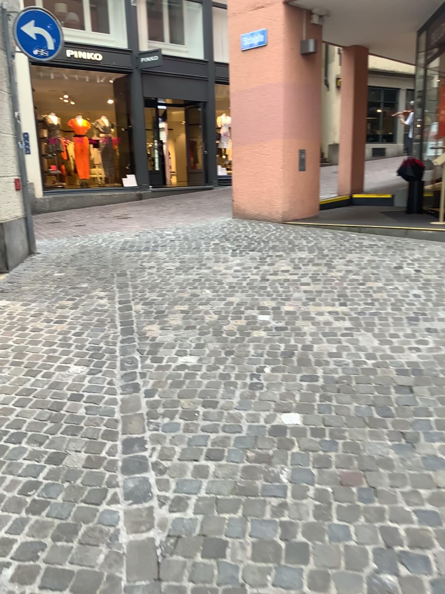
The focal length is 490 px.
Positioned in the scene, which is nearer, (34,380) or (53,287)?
(34,380)

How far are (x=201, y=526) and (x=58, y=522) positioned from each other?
1.83 ft

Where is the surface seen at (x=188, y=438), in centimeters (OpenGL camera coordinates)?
(-16, -72, -240)

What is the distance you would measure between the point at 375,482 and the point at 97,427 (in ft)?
4.45

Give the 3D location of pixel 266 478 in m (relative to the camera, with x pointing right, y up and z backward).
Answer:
(0.19, -0.80, -2.10)

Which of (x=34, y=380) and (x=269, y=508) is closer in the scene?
(x=269, y=508)

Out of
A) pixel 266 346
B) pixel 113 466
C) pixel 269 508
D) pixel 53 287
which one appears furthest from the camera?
pixel 53 287

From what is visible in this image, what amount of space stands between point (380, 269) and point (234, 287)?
1.46 m

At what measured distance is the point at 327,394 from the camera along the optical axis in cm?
270

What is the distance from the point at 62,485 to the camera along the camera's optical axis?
6.90 ft

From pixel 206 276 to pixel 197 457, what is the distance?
2722 millimetres

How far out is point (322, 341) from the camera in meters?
3.34

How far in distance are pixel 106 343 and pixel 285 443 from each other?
1636 mm

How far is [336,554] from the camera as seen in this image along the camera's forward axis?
171 cm

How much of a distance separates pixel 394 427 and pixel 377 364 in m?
0.65

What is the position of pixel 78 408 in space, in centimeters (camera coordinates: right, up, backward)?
(-77, -64, -267)

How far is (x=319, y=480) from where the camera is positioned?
2.06 m

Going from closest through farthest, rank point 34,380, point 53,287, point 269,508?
point 269,508, point 34,380, point 53,287

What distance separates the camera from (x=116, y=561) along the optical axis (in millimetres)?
1732

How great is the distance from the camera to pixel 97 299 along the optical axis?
432 centimetres

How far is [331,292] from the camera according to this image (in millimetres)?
4223

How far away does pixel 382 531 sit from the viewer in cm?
179
